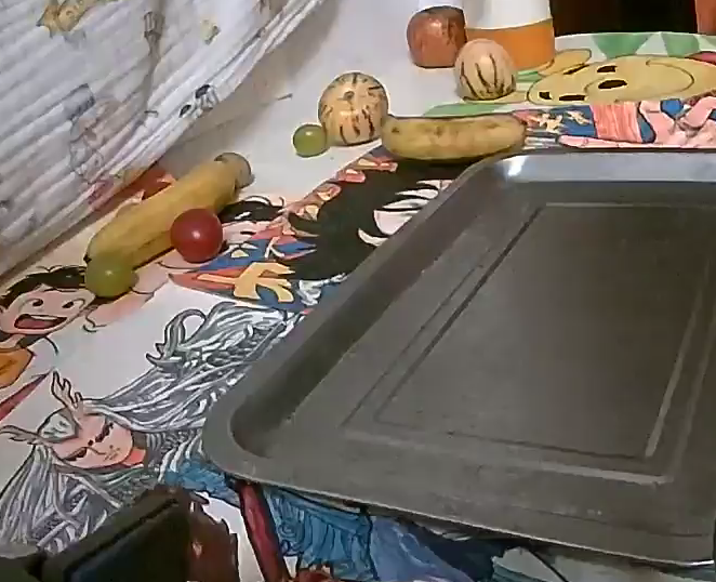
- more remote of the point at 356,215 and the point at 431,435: the point at 356,215
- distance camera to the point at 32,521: 269 millimeters
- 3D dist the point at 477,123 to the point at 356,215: 102 millimeters
